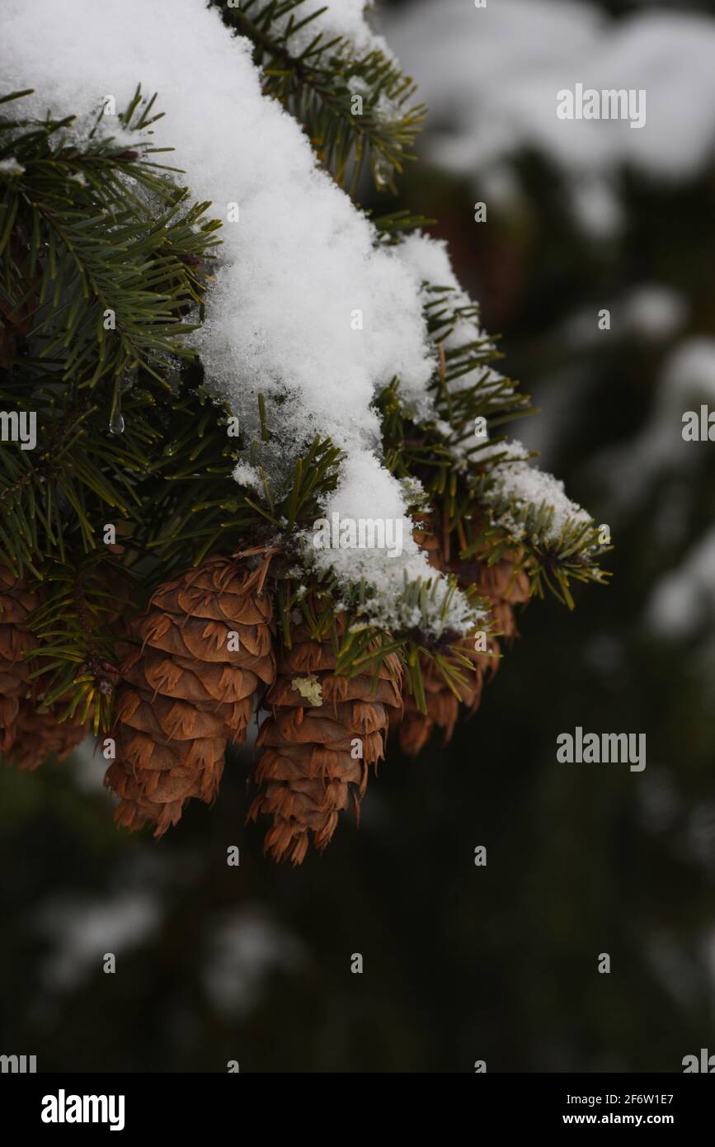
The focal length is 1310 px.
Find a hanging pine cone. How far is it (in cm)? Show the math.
Pixel: (188, 688)
Opposite edges: (133, 828), (236, 560)
Size in the image = √((236 − 133)² + (828 − 560)²) = 287 px
Actual size ≈ 7.0 cm
Depth = focal length × actual size ÷ size in the image = 1310 × 7.0 ÷ 287 = 32.0 cm
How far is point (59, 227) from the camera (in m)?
0.30
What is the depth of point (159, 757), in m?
0.32
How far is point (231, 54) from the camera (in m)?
0.36
